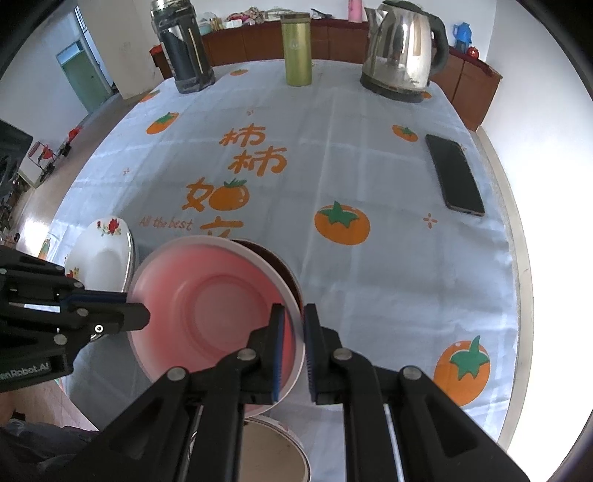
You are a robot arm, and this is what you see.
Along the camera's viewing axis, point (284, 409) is 179 mm out.
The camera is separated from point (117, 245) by 245 mm.
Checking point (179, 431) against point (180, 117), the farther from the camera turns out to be point (180, 117).
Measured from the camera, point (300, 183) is 282 mm away.
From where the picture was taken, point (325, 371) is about 73 mm away.
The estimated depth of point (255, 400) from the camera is 65 mm.
